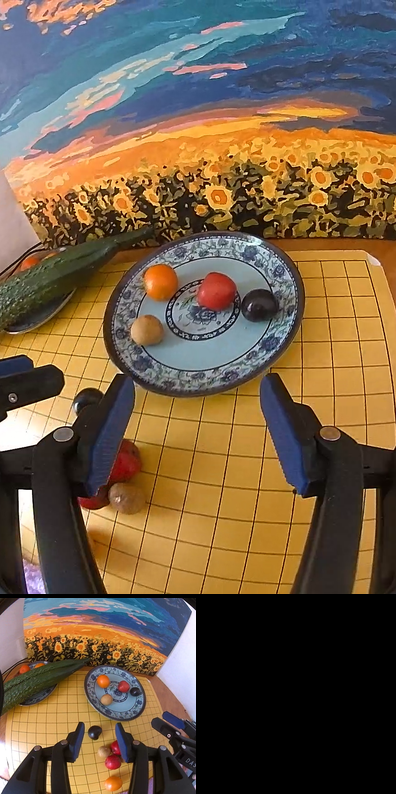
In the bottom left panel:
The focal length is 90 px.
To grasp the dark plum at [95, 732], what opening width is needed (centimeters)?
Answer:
2.4 cm or so.
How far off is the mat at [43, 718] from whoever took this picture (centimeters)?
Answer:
Around 16.8 cm.
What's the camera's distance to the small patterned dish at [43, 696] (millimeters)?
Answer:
Maybe 183 mm.
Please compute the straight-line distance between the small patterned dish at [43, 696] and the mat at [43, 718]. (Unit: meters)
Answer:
My estimate is 0.052 m.
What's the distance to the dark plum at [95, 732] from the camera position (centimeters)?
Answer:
Looks like 16.3 cm.
